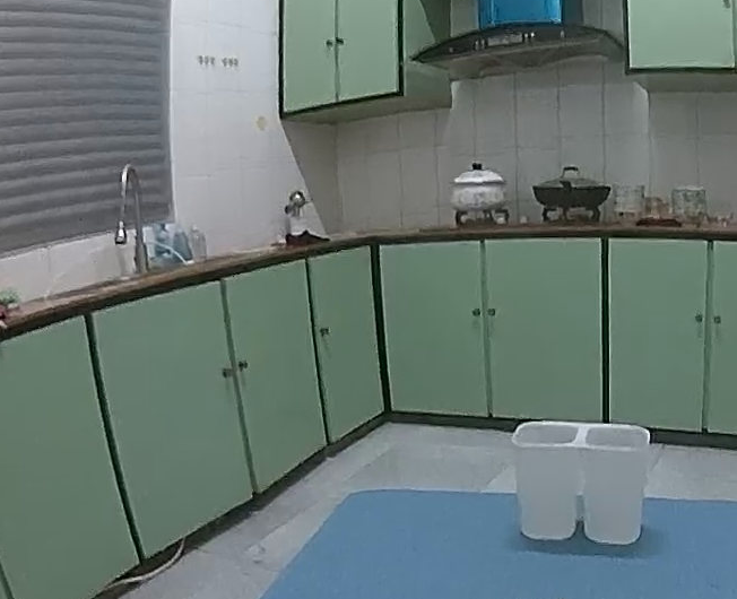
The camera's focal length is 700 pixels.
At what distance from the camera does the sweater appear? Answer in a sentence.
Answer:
I'd need a view that shows the sweater, and this one doesn't.
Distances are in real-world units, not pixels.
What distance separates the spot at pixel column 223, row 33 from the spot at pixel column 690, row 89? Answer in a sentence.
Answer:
That's roughly 1.93 m.
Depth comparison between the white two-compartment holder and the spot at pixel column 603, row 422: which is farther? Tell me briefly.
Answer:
Probably the spot at pixel column 603, row 422.
